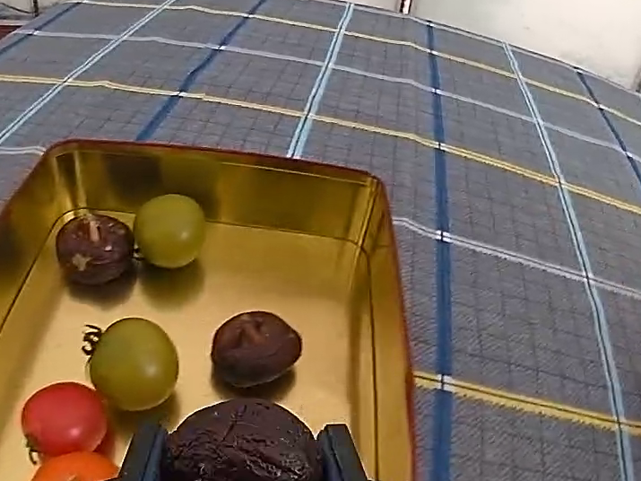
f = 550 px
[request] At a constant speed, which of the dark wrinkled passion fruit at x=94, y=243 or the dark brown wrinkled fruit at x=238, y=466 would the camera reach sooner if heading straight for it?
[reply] the dark brown wrinkled fruit
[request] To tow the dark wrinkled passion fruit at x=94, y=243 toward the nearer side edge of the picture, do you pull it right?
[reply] no
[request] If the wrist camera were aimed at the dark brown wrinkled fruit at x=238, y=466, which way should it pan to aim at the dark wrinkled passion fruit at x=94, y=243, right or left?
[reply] left
